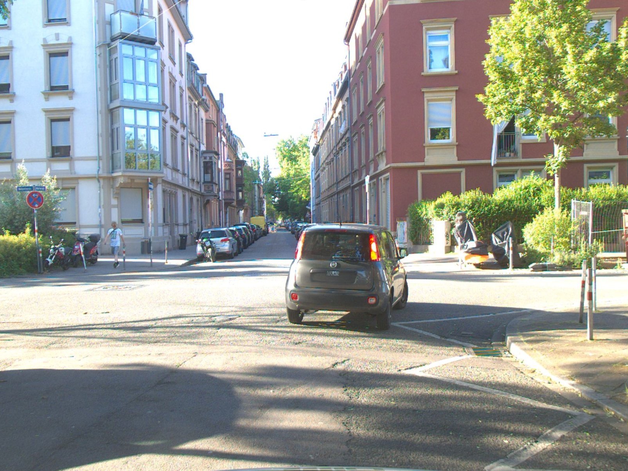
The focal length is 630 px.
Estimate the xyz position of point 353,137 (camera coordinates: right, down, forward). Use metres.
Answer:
(2.87, -6.68, 45.63)

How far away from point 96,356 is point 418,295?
24.6ft

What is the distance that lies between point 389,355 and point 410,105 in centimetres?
2420

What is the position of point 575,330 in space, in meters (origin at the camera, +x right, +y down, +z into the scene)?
(3.51, 1.22, 8.61)

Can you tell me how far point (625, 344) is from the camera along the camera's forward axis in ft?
25.0

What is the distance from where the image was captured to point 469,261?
20369mm

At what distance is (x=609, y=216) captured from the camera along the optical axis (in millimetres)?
25133

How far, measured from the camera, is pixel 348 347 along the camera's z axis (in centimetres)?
801

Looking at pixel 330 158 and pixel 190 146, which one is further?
pixel 330 158

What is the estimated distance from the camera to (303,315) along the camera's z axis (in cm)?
999

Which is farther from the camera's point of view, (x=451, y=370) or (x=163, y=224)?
(x=163, y=224)

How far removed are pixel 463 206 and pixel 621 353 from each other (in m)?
19.1

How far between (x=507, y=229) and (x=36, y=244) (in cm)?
1659

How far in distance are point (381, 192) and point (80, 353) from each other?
27560 mm

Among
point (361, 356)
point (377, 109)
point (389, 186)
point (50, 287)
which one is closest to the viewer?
point (361, 356)

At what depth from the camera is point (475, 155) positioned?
30034mm

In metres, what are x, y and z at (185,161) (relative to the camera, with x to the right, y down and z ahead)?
(-9.08, -4.93, 44.38)

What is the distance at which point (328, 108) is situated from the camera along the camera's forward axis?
218 ft

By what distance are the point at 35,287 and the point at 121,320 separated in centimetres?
721

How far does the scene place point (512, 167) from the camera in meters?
29.8

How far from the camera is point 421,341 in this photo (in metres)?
8.59

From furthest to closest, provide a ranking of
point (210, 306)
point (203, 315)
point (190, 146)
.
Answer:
point (190, 146) > point (210, 306) > point (203, 315)

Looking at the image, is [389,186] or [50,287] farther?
[389,186]
